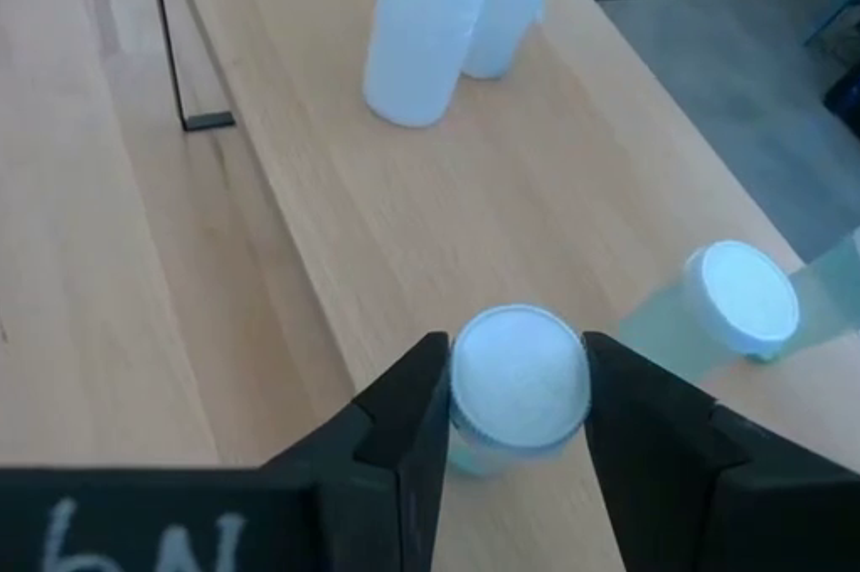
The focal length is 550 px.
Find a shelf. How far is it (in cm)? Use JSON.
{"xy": [426, 222], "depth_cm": 18.4}
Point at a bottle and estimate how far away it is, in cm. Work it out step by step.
Location: (512, 382)
Endpoints: (518, 462), (521, 306)
Apparent size = √((521 − 518)² + (462 − 306)²) = 156 px
True size ≈ 2.9 cm
Distance = focal length × true size / apparent size = 550 × 2.9 / 156 = 10.2 cm
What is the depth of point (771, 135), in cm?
207.2
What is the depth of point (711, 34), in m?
2.326
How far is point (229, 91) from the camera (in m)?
0.191
